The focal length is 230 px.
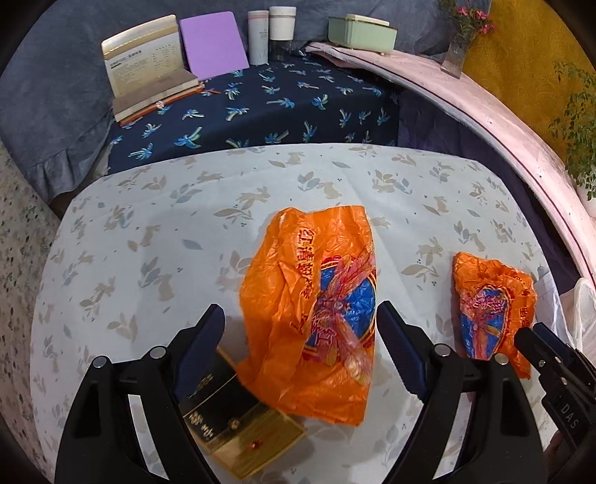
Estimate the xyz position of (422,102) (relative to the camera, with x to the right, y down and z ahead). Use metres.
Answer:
(0.345, -0.388, 0.483)

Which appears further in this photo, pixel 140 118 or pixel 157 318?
pixel 140 118

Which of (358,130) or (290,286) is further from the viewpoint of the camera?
(358,130)

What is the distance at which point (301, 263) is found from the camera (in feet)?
0.466

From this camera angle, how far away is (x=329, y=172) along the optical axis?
0.724 ft

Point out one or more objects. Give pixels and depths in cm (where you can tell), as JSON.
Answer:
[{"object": "purple card", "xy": [212, 44]}, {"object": "floral tablecloth", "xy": [178, 223], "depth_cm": 18.3}, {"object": "green box", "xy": [361, 31]}, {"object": "open book", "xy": [148, 70]}]

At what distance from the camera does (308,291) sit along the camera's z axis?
0.456 ft

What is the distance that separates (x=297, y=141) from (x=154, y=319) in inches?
16.46

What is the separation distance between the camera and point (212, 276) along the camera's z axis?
0.158 m

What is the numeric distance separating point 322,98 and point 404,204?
32.2cm

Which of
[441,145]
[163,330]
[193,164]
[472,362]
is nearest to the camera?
[472,362]

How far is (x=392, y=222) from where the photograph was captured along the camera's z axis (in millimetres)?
190

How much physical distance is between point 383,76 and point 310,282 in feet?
1.845

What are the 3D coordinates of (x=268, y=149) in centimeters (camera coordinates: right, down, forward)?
(-3.4, -10.3, 23.9)

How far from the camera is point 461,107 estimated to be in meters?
0.321

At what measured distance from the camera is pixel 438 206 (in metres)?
0.204

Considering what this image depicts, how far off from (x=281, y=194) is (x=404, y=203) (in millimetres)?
117

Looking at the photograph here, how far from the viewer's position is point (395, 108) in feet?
1.740
